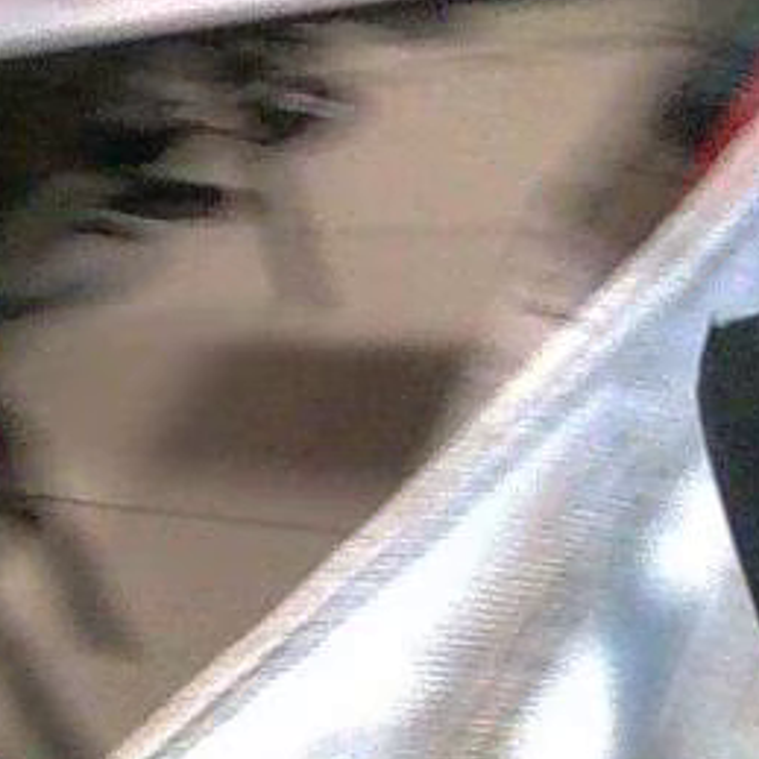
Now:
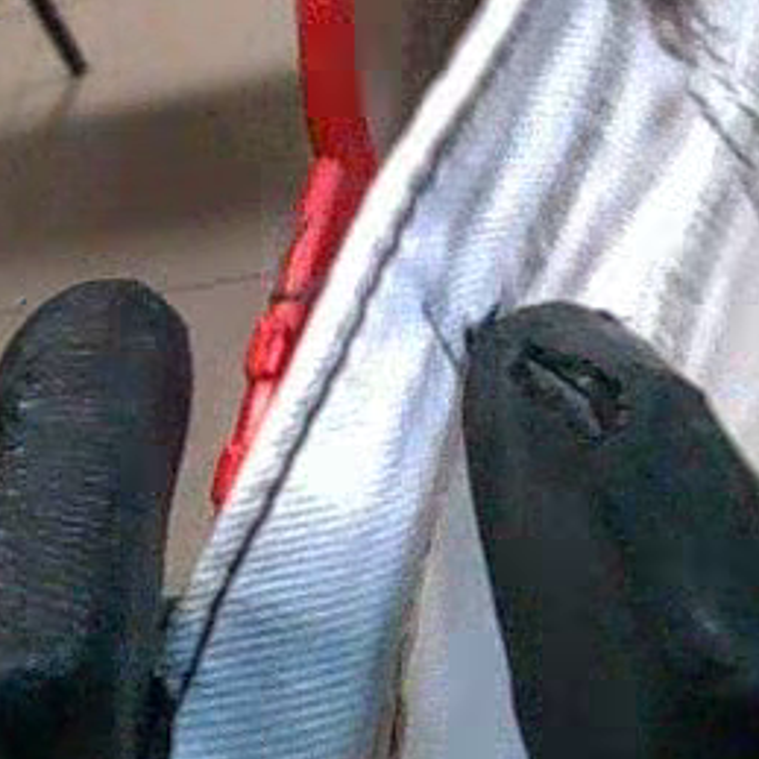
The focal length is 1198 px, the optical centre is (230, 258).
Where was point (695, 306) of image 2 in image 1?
out of view
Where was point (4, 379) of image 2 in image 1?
on the gripper
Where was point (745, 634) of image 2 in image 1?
on the gripper
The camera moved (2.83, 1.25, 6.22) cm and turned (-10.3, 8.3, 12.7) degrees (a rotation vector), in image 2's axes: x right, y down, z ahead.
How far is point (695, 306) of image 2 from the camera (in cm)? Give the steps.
Same point in image 1: out of view, so can't triangulate
Depth by eye ≈ 13.6 cm
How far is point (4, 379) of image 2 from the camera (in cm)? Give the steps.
Same point in image 1: it moves with the camera, so can't triangulate
Depth by eye ≈ 8.3 cm
